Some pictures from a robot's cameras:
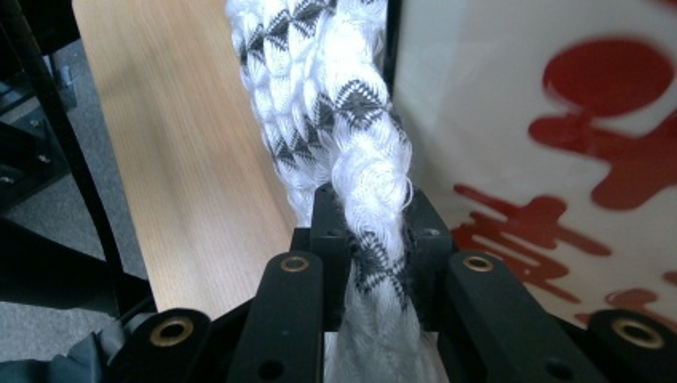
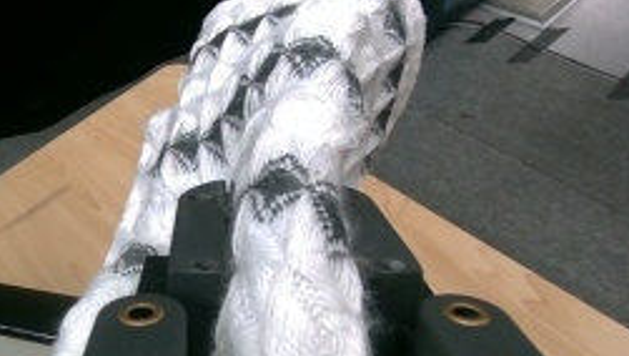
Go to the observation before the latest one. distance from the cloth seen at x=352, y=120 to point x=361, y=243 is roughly three centimetres
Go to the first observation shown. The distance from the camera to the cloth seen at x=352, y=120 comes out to nine centimetres.
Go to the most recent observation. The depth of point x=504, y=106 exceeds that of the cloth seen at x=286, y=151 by one hundred forty centimetres.
